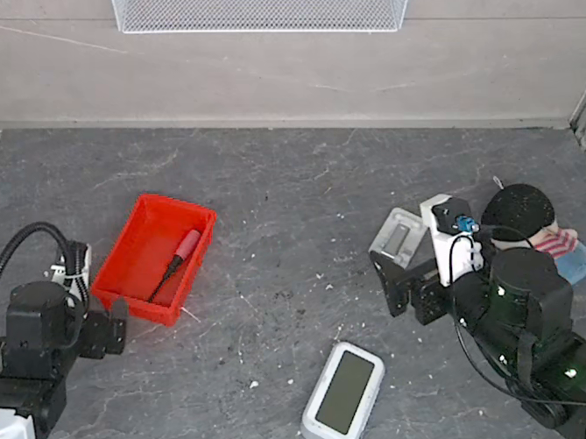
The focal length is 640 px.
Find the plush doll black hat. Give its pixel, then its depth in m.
(517, 209), 1.000 m
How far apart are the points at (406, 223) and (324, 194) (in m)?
0.152
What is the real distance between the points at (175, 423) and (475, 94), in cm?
80.6
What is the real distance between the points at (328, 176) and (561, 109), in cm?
48.4
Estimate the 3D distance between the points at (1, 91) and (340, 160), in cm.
64.9
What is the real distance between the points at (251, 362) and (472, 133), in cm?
63.0
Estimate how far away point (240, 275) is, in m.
1.028
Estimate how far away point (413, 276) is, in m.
0.685
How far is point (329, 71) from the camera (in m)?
1.187
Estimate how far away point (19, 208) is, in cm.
111.7
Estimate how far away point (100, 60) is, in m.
1.146
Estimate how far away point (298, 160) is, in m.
1.185
